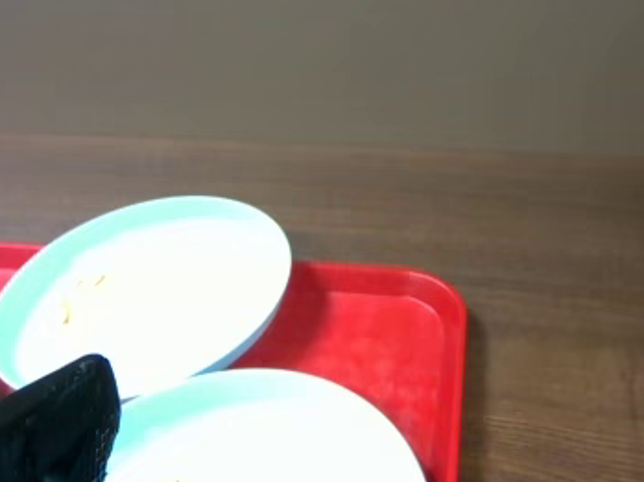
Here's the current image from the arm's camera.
Q: How far in front of the tool tip does the back plate near (144, 289) sit along the approach axis, ignoring sideways offset? Give it in centimeters.
A: About 25.8 cm
Q: Need the left-right offset of the back plate near (144, 289) wrt the fingertips. Give it in centimeters.
A: Left 17.6 cm
Q: Which way should I jog the tool to line it up with the tray near (371, 320), left or right?
A: Left
Q: How far is the tray near (371, 320) beyond where the jaws currently end, along the gripper axis? Give it in centimeters.
A: About 23.3 cm
